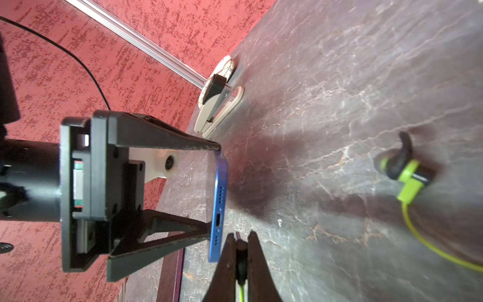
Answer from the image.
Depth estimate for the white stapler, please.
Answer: about 13.3 inches
